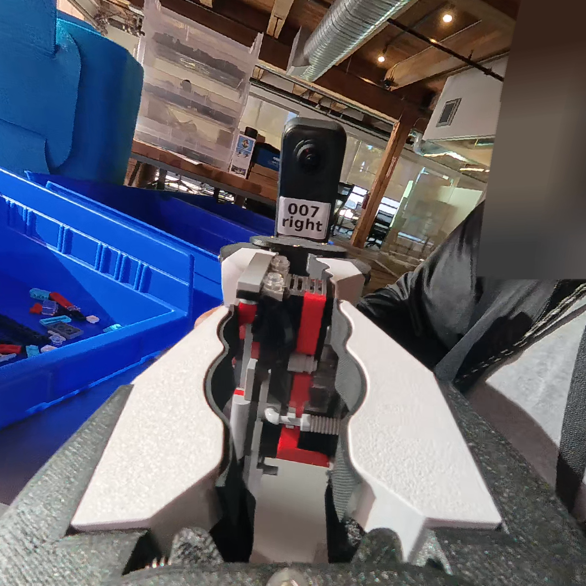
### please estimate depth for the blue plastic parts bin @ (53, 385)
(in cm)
21.0cm

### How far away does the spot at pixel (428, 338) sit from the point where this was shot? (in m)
0.432m

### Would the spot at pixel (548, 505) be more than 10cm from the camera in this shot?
No

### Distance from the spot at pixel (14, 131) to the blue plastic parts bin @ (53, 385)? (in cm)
38.6cm

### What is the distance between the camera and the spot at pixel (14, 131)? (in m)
0.454m

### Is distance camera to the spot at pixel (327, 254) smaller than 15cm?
No

